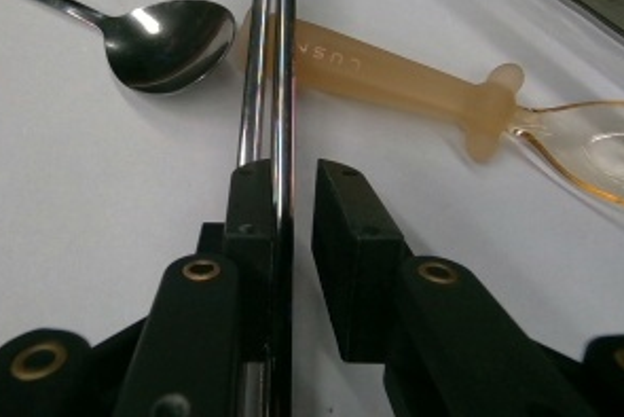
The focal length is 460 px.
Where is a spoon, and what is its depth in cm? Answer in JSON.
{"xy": [616, 144], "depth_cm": 12.5}
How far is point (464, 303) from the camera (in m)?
0.060
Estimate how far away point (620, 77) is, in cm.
13.6
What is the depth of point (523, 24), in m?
0.146
